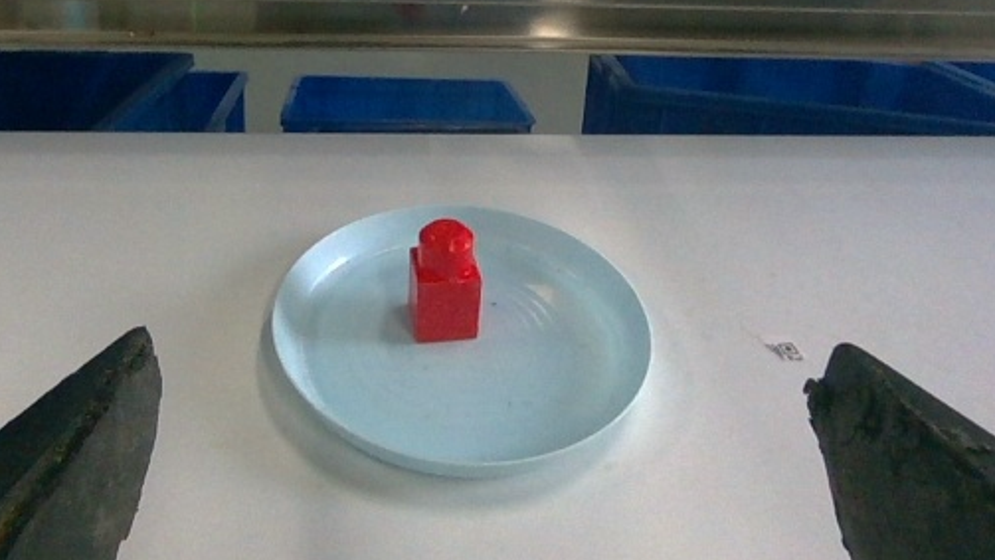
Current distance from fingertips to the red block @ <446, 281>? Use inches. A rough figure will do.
11

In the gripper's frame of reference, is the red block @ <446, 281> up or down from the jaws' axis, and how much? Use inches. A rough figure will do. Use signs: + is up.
-6

